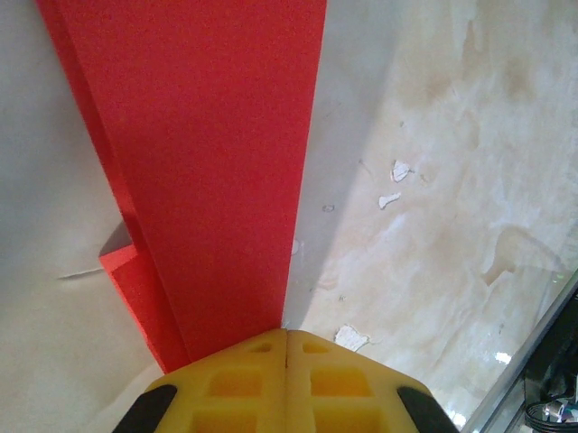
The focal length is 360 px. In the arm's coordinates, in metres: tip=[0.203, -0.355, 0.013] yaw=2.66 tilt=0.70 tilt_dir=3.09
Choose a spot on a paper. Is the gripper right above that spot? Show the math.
Paper: at (209, 162)
Where the gripper would land: (281, 345)
Error right in the image: about -0.021 m
Error up in the image: about 0.049 m
Image right, in the arm's axes = (cos(yaw), sin(yaw)) = (cos(2.66), sin(2.66)) = (-0.886, 0.463)
Image up, in the arm's axes = (-sin(yaw), cos(yaw)) = (-0.463, -0.886)
Move = error right * image right + error up * image up = -0.021 * (-0.886, 0.463) + 0.049 * (-0.463, -0.886) = (-0.004, -0.053) m
New position = tip + move = (0.203, -0.355) + (-0.004, -0.053) = (0.199, -0.408) m
Distance to move = sqrt((-0.004)^2 + (-0.053)^2) = 0.053 m
Lined up (within 0.02 m)? 0.053 >= 0.02, so no
